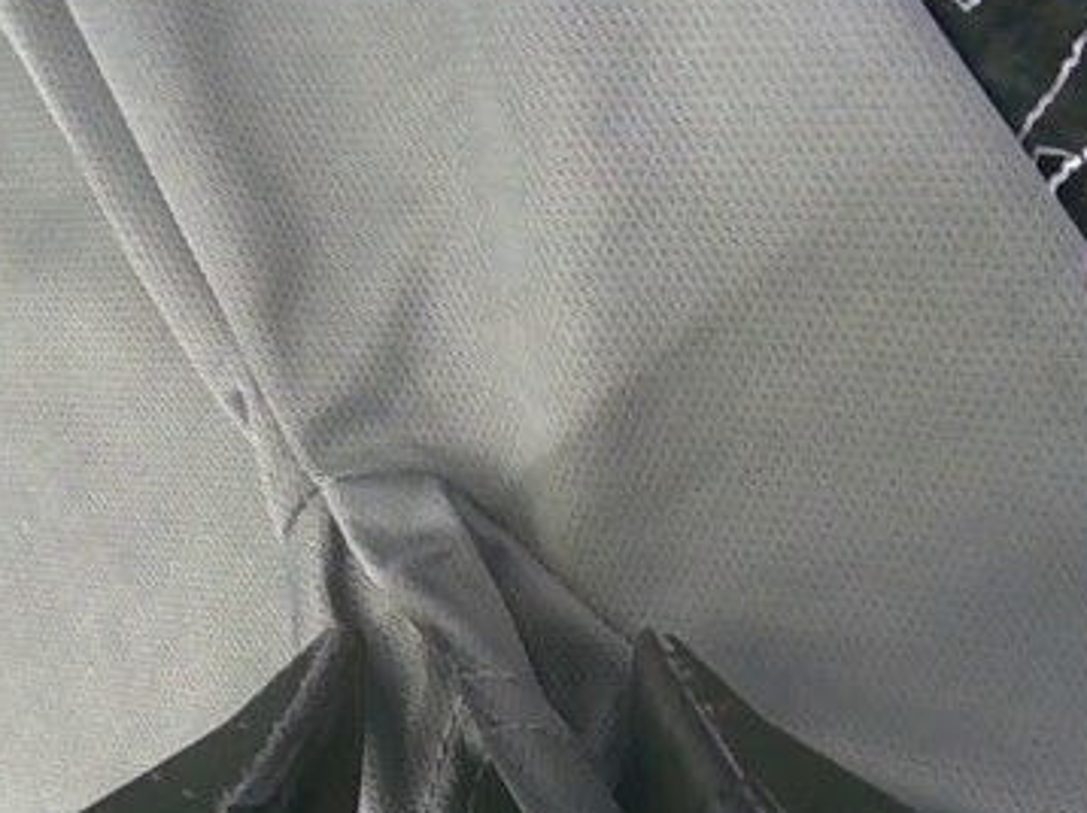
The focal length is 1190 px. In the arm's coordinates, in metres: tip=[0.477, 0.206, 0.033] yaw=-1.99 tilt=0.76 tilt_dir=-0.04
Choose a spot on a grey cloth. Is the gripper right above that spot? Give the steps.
Grey cloth: at (138, 219)
Spot straight below the gripper: (523, 635)
Gap right in the picture ~ -0.065 m
Gap up in the picture ~ 0.057 m
Picture right, in the arm's axes = (cos(yaw), sin(yaw)) = (cos(-1.99), sin(-1.99)) = (-0.407, -0.913)
Picture up, in the arm's axes = (-sin(yaw), cos(yaw)) = (0.913, -0.407)
Move = gap right * picture right + gap up * picture up = -0.065 * (-0.407, -0.913) + 0.057 * (0.913, -0.407) = (0.078, 0.036) m
Goal = tip + move = (0.477, 0.206) + (0.078, 0.036) = (0.555, 0.242) m
Distance to move = sqrt(0.078**2 + 0.036**2) = 0.086 m
Lined up (within 0.02 m)? 0.086 >= 0.02, so no
